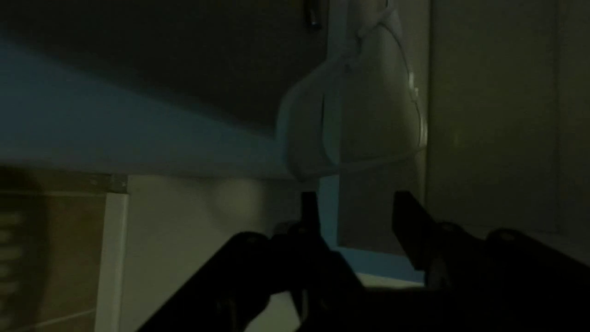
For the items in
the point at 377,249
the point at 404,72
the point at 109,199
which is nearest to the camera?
the point at 377,249

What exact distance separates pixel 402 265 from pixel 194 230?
2.229 feet

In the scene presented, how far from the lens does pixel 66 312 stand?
0.80 metres

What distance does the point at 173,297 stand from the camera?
90mm

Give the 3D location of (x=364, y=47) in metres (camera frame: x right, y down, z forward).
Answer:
(0.050, -0.090, 0.252)

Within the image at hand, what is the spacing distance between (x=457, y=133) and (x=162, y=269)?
71.5 cm

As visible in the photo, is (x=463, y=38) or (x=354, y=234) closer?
(x=354, y=234)

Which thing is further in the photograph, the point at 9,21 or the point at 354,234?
the point at 354,234

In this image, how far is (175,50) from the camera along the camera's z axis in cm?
11.3

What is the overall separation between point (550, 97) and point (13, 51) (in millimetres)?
589

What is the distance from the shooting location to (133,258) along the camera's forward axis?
0.86 m

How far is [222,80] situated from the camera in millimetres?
133

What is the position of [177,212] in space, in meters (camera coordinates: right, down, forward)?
(-0.289, 0.109, 0.818)

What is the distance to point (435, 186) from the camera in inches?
21.52

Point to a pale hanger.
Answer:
(368, 163)

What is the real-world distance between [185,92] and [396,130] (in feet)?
0.92

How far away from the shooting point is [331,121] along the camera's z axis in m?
0.21

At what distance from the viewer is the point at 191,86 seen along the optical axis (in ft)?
0.39
